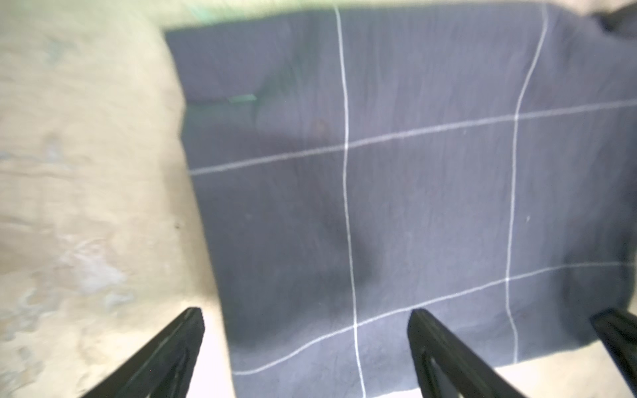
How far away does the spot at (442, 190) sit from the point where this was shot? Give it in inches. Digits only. 4.6
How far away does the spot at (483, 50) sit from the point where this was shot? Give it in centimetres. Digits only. 11.0
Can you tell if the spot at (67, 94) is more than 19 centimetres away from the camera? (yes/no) no
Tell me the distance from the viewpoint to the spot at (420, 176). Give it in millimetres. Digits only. 115
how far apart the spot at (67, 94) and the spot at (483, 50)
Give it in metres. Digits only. 0.187
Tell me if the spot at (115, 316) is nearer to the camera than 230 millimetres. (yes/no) yes
